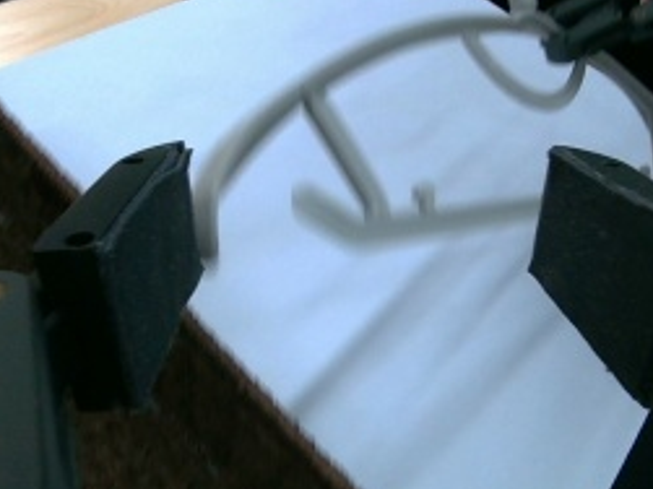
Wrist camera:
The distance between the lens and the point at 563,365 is 0.369 m.
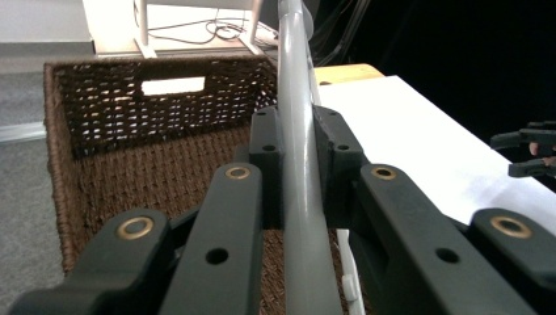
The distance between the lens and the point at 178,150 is 0.389 m.
